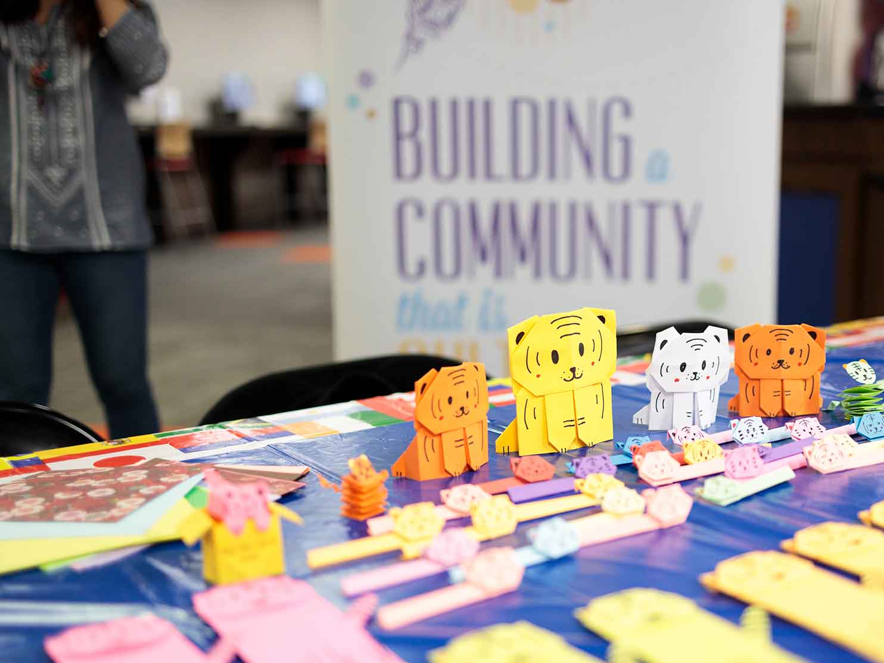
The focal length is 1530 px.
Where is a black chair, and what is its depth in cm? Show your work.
Location: (324, 384)
Endpoints: (202, 418), (457, 360)
Apparent span = √((457 - 202)² + (418 - 360)²) = 262 px
Real span ≈ 33.7 cm
Distance = focal length · real span / apparent span = 1530 · 33.7 / 262 = 196.8 cm
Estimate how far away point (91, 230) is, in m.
2.342
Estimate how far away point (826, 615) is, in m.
1.158
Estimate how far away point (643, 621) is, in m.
1.156
